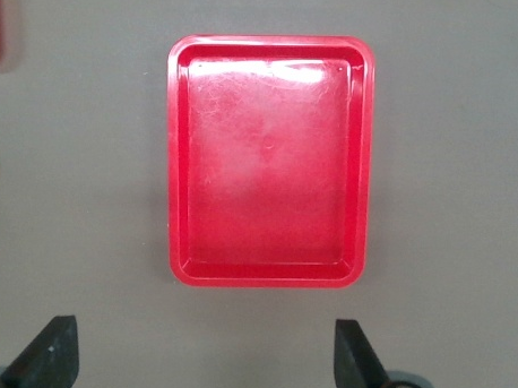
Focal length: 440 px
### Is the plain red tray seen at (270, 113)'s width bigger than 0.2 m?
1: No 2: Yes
2: Yes

